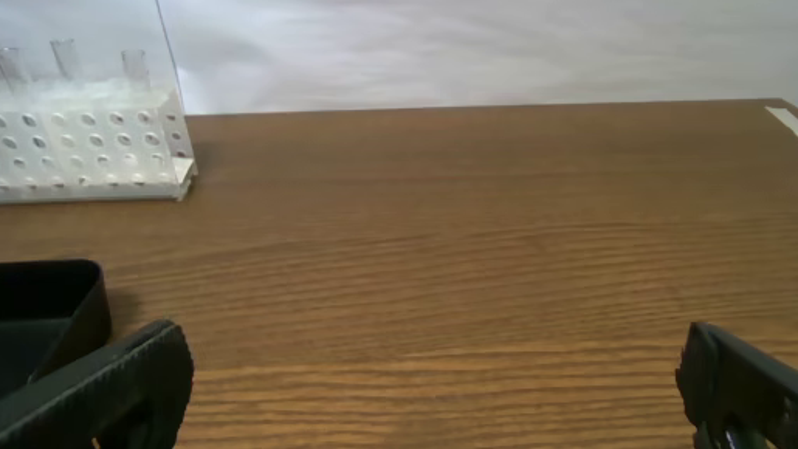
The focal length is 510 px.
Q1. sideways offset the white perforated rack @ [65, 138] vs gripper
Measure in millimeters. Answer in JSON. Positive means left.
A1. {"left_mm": 323}

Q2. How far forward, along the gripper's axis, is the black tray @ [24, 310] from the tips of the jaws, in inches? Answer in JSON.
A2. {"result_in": 5.5}

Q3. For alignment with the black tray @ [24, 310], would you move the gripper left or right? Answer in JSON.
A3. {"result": "left"}

